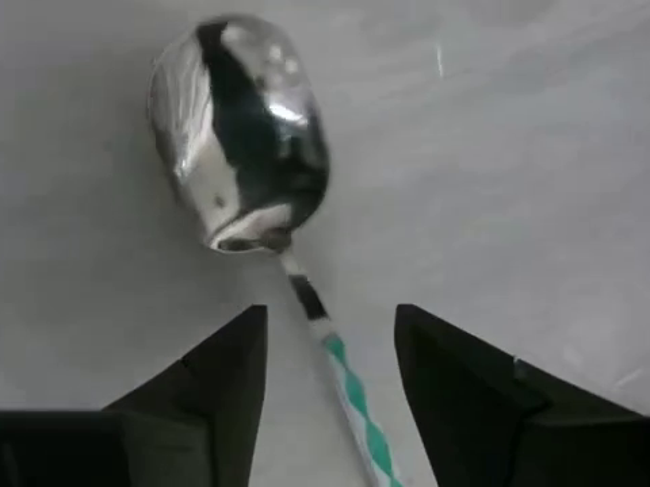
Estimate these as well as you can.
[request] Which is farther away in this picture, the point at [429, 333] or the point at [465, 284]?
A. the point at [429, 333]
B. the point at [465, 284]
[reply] B
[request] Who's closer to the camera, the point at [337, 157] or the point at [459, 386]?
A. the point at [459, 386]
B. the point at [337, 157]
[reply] A
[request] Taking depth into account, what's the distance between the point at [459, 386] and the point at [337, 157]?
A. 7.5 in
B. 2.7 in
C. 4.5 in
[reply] B
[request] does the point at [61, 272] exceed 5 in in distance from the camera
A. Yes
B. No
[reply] B
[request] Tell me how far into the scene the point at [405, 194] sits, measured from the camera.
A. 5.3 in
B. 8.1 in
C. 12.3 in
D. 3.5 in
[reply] A
